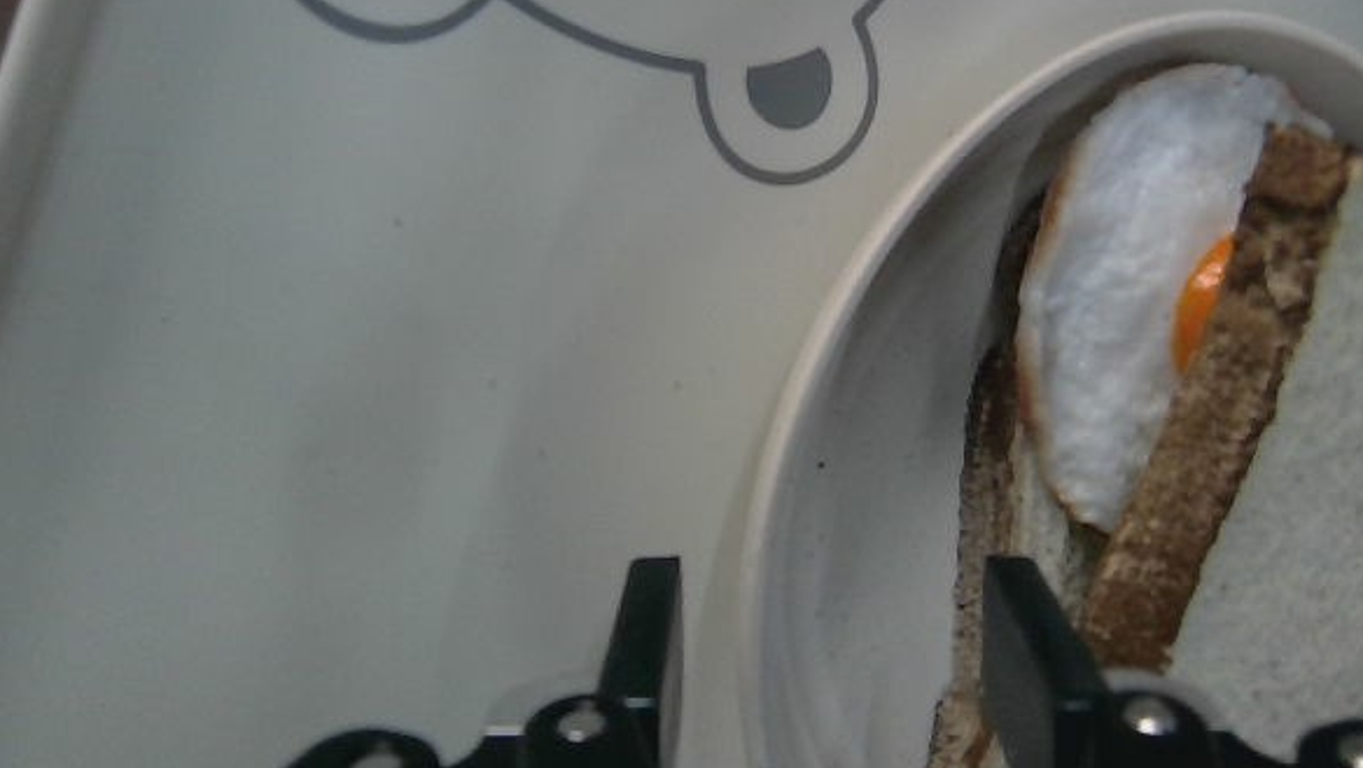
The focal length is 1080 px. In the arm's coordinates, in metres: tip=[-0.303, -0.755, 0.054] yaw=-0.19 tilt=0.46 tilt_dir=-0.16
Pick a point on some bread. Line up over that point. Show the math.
Bread: at (1277, 545)
Going straight down, the gripper lands at: (689, 512)
Gap right in the picture ≈ 0.098 m
Gap up in the picture ≈ -0.006 m
Picture right, in the arm's axes = (cos(yaw), sin(yaw)) = (cos(-0.19), sin(-0.19)) = (0.982, -0.189)
Picture up, in the arm's axes = (-sin(yaw), cos(yaw)) = (0.189, 0.982)
Move = gap right · picture right + gap up · picture up = 0.098 · (0.982, -0.189) + (-0.006) · (0.189, 0.982) = (0.095, -0.024) m
New position = tip + move = (-0.303, -0.755) + (0.095, -0.024) = (-0.208, -0.779) m
Length of the move = √(0.095² + (-0.024)²) = 0.098 m
Lined up before moving (within 0.02 m)? 0.098 ≥ 0.02, so no
